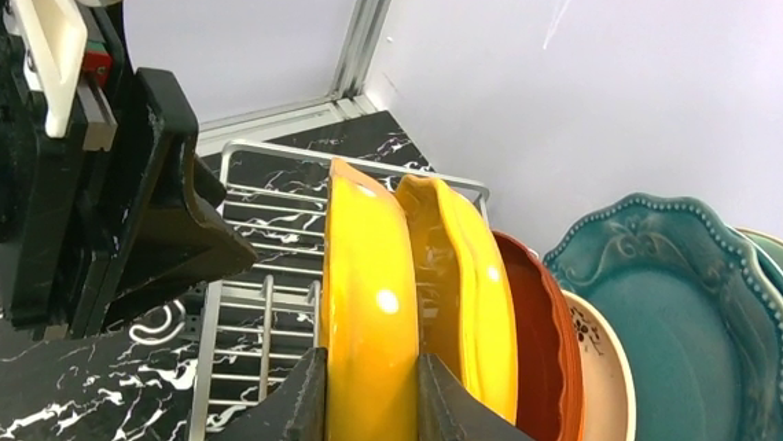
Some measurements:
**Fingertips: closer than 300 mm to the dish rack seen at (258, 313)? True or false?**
False.

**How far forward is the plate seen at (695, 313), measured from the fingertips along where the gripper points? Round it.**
7 cm.

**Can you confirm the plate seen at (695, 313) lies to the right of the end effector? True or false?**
True.

